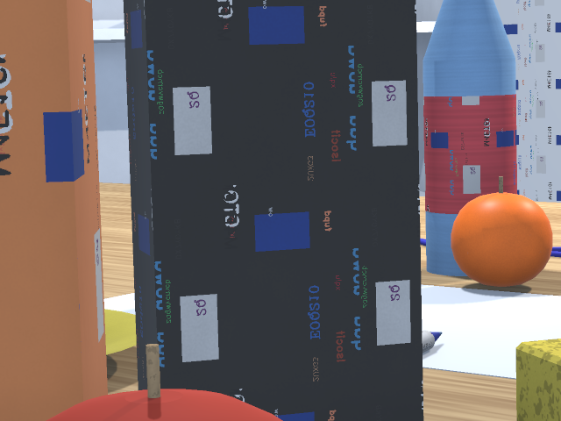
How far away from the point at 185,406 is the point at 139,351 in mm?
203

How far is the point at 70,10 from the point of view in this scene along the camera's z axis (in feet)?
1.548

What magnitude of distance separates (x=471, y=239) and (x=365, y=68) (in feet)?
1.333

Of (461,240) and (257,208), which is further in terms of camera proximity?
(461,240)

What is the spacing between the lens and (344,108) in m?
0.454

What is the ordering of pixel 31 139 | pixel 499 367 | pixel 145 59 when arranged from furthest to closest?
pixel 499 367 → pixel 31 139 → pixel 145 59

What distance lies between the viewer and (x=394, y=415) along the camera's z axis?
0.468 meters

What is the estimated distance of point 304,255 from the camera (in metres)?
0.454

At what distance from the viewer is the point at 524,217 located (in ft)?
2.767

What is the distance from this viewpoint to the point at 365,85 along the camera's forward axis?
45.5 centimetres

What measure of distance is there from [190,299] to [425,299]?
0.401m

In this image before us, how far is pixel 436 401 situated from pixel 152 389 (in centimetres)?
31.9

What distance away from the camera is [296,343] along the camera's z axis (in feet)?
1.496

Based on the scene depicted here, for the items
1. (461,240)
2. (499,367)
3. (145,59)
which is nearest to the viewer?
(145,59)

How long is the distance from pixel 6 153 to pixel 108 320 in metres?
0.261

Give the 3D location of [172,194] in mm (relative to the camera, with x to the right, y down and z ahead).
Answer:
(-33, -5, 440)

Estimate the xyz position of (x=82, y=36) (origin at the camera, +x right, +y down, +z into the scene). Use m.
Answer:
(-0.070, -0.062, 0.509)

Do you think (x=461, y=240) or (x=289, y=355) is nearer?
(x=289, y=355)

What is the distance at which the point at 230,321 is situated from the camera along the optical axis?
1.473ft

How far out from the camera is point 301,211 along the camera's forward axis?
0.453 metres

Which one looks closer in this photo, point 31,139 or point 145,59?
point 145,59

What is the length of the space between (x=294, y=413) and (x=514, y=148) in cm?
50.1

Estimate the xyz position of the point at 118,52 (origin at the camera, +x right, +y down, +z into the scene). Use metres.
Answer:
(-0.237, -0.232, 2.098)
